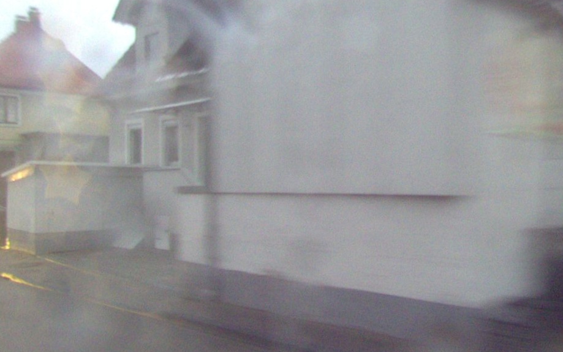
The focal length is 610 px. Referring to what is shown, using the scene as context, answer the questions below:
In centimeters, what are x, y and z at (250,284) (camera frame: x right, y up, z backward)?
(-39, -140, -806)

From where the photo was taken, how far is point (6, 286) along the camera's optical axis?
13.3 metres

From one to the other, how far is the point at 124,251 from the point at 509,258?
13.8 metres

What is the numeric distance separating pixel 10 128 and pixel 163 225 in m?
22.7

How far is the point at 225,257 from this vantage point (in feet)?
28.1

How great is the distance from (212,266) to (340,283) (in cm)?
251

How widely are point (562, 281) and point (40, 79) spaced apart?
35892 mm

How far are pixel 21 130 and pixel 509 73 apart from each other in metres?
34.6

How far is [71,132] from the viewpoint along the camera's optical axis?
123 feet

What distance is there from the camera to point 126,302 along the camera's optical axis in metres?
10.2

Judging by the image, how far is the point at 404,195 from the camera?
6016mm

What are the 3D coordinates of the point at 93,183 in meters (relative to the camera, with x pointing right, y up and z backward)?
(-5.26, -0.22, -17.97)

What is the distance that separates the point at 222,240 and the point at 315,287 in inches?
77.5

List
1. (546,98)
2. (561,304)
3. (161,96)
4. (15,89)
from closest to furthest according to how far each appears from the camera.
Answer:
(561,304) < (546,98) < (161,96) < (15,89)

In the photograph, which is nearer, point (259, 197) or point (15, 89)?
point (259, 197)

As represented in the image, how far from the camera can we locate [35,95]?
35931 mm

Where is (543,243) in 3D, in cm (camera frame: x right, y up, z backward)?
(276, -69, -616)

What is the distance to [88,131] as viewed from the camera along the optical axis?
125 ft

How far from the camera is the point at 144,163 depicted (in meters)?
19.6

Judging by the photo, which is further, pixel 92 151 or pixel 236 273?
pixel 92 151

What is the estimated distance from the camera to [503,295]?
567 centimetres

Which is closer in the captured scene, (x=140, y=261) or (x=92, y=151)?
(x=140, y=261)

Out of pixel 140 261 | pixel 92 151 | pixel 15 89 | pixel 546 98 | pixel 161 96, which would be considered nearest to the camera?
pixel 546 98
